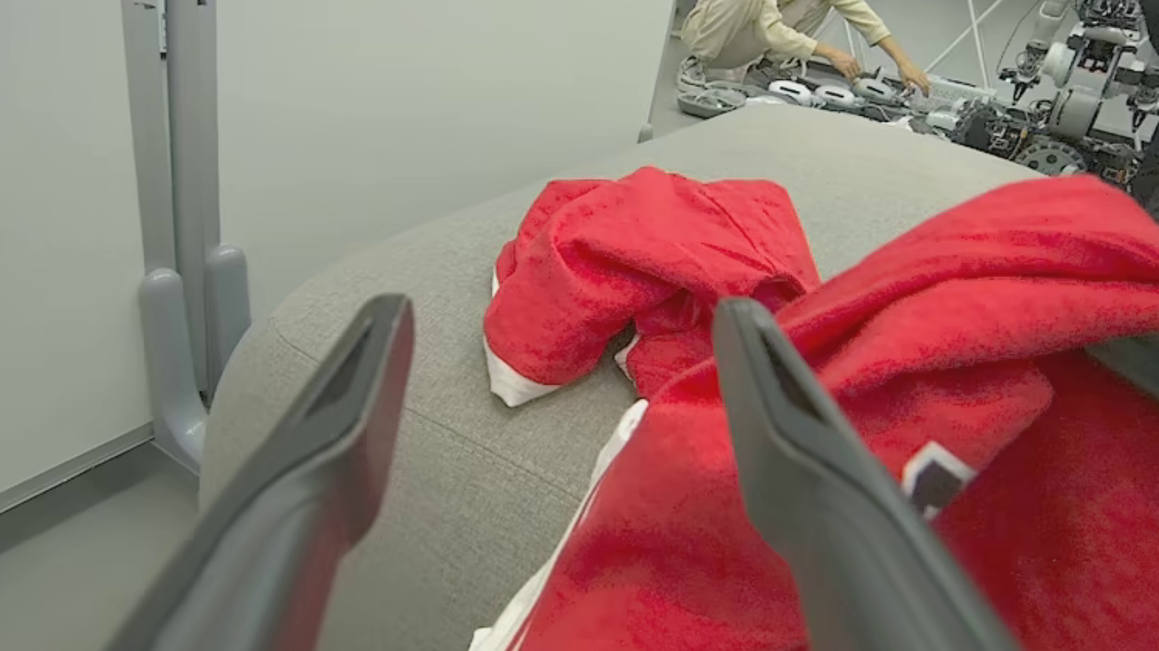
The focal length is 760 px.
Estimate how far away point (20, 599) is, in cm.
61.2
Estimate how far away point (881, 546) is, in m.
0.07
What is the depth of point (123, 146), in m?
0.61
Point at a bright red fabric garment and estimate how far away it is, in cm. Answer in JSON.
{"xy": [646, 245], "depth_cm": 37.8}
